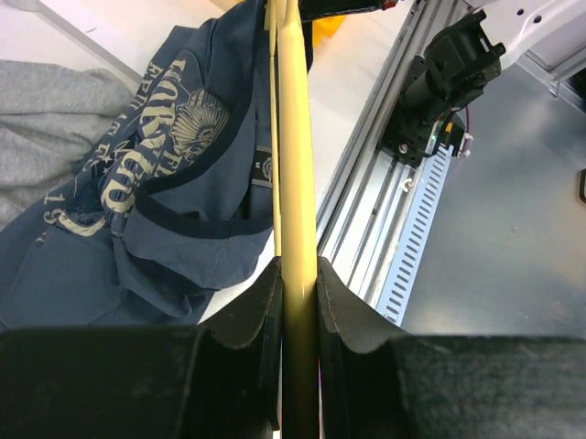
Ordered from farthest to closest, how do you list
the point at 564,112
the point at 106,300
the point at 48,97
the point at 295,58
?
the point at 564,112 → the point at 48,97 → the point at 106,300 → the point at 295,58

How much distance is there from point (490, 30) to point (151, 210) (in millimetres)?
410

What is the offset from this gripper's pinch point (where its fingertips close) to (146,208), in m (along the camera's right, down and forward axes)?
(-0.123, -0.028, 0.139)

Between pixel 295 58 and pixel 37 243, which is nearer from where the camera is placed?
pixel 295 58

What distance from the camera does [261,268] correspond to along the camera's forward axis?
0.40 metres

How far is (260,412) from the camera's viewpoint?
0.07 m

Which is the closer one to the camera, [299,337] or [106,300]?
[299,337]

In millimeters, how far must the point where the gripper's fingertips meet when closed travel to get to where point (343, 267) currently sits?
296

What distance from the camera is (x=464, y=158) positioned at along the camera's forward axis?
1.837 feet

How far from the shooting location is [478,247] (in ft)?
1.70

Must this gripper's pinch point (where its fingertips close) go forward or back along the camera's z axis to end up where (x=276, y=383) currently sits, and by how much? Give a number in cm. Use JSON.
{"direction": "back", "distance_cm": 6.1}

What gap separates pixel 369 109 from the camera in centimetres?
52.7

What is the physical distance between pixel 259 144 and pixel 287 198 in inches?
10.44

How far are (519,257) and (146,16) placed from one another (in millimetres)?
620

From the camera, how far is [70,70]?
35.5 cm

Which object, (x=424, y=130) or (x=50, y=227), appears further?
(x=424, y=130)

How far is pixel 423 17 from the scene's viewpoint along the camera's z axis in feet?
2.07

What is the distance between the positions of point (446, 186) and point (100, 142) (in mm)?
452

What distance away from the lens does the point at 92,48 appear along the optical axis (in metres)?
0.40

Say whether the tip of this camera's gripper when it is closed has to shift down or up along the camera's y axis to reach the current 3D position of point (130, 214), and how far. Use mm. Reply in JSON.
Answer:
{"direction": "up", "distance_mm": 24}

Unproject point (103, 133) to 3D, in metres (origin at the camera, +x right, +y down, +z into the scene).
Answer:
(-0.192, -0.085, 0.351)

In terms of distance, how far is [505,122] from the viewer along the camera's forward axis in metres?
0.62

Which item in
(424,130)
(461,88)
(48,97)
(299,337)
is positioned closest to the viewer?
(299,337)

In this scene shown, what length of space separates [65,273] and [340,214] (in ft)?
0.99

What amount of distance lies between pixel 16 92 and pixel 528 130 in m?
0.75

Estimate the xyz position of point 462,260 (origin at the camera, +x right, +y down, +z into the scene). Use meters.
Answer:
(0.232, 0.057, 0.501)

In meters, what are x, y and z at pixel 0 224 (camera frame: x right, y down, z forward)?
(-0.251, 0.004, 0.299)
